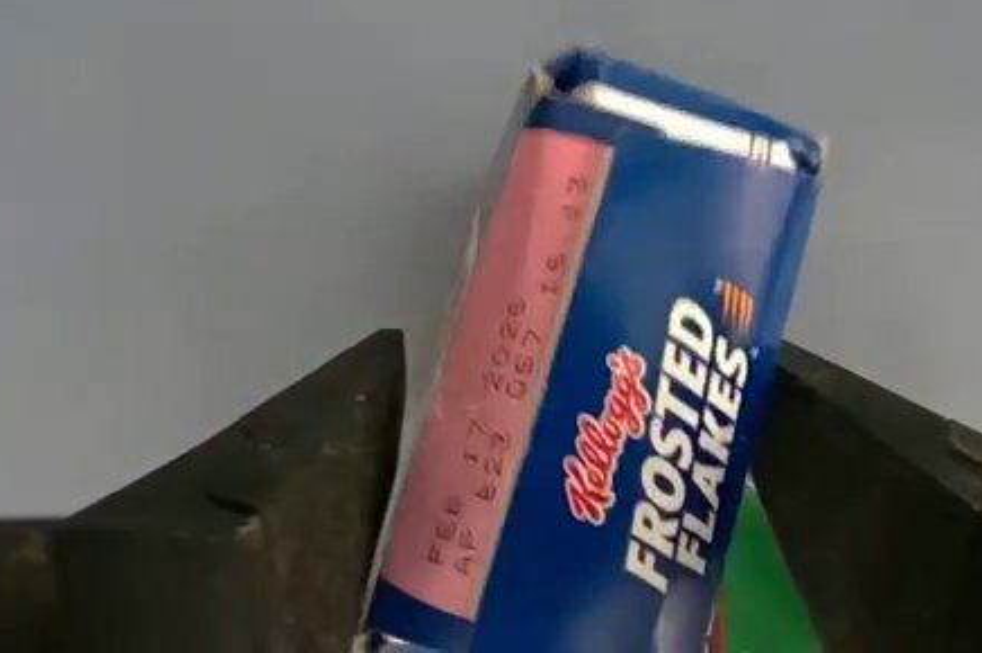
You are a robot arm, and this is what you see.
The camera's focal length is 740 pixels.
Query: Gripper needs to go left or right to reach the pink strip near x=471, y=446? Tell me briefly.
Result: My answer: left.
Query: How far must I translate sideways so my jaws align with the blue cereal box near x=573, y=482 (m)? Reply in plain English.
Result: Roughly 0.004 m to the left for the blue cereal box.
